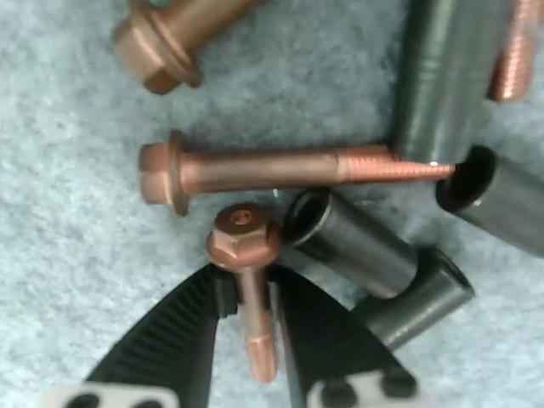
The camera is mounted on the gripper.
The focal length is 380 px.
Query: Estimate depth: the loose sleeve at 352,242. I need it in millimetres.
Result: 97 millimetres
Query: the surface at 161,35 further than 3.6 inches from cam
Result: no
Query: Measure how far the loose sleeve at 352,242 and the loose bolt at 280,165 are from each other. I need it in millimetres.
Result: 27 millimetres
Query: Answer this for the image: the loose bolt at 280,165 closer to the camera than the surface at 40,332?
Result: yes
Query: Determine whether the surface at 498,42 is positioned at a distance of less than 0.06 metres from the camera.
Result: no
